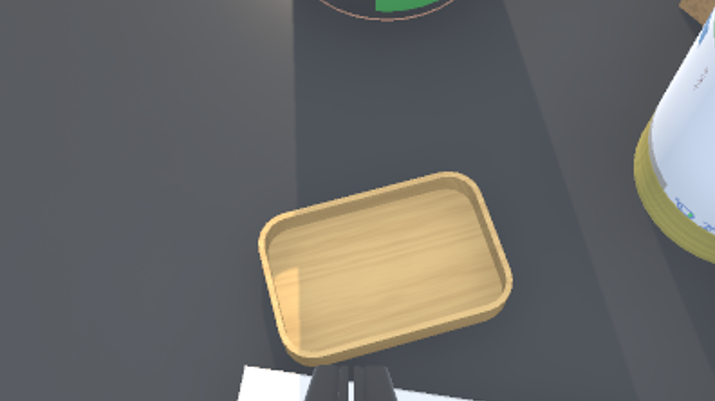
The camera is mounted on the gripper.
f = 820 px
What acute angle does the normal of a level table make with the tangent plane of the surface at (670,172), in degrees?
roughly 0 deg
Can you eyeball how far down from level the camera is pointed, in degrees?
roughly 65 deg
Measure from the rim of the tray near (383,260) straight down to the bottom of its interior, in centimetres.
roughly 0.8 centimetres
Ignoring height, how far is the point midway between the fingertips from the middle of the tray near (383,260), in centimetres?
roughly 5.2 centimetres
